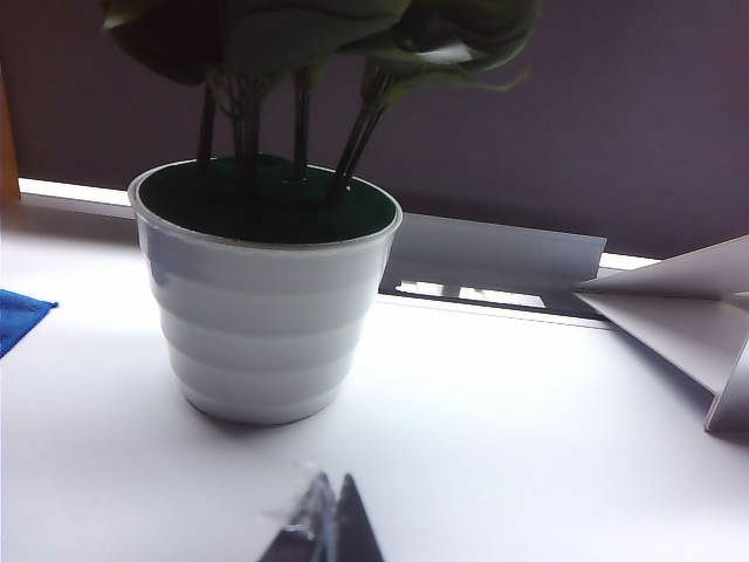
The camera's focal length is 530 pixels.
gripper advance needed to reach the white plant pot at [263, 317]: 17.8 cm.
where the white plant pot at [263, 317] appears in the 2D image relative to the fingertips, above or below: Above.
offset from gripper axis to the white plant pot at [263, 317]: Left 5.8 cm, then down 7.7 cm.
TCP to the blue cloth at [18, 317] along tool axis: 27.2 cm.
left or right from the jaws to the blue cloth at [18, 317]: Left.
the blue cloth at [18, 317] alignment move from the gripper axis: Left 26.9 cm, then down 13.9 cm.
